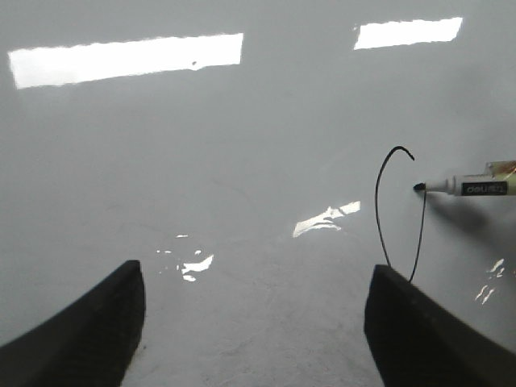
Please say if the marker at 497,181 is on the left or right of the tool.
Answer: From what I can see, right.
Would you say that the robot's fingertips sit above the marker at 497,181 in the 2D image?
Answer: No.
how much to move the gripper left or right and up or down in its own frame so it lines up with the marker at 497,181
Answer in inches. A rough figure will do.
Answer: Move 6 in right and 1 in down.
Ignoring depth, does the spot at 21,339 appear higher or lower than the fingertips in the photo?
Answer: The spot at 21,339 is lower in the photo.
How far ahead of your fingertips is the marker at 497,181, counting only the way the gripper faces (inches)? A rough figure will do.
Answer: Close to 6 in.
